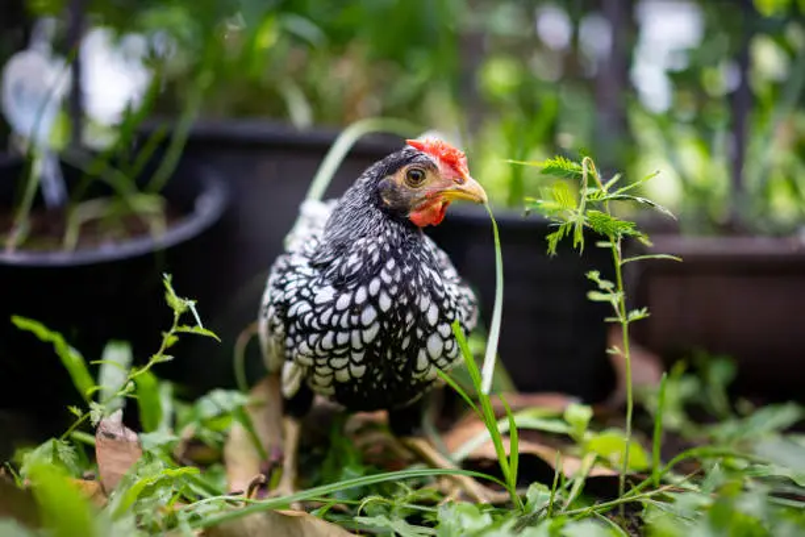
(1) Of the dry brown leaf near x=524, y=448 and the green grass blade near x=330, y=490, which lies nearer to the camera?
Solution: the green grass blade
